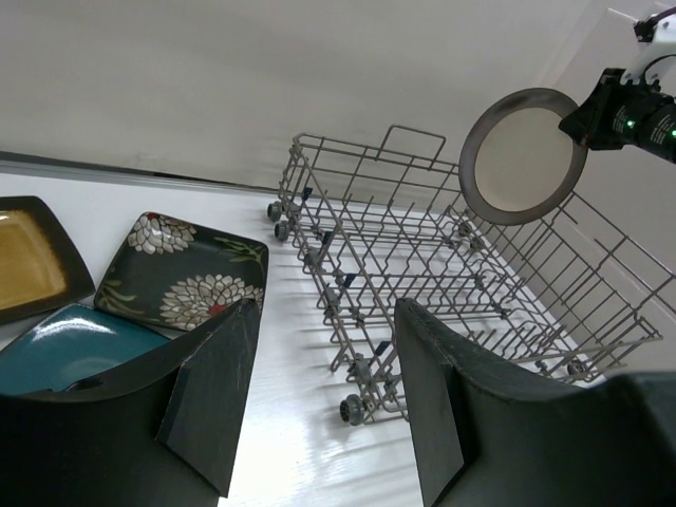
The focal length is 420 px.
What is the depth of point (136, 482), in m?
0.067
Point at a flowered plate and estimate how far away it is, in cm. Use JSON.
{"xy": [176, 271], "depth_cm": 55.0}
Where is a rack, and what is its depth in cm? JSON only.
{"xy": [560, 300], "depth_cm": 86.4}
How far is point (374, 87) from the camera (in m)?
0.762
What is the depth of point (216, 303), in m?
0.538
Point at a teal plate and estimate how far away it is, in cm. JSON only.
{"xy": [80, 342], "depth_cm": 41.5}
